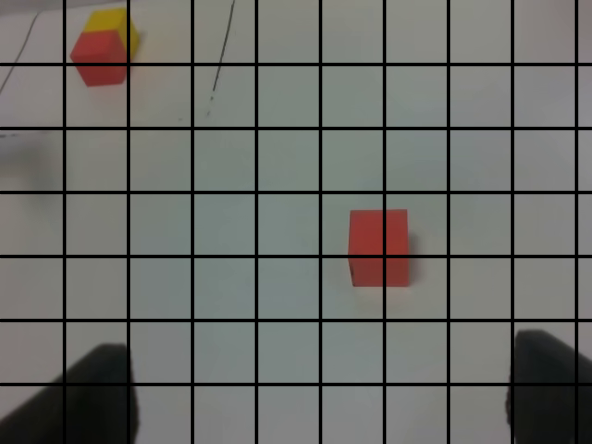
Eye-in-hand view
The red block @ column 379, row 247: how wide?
0.040 m
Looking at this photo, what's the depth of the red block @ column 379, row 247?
0.376 m
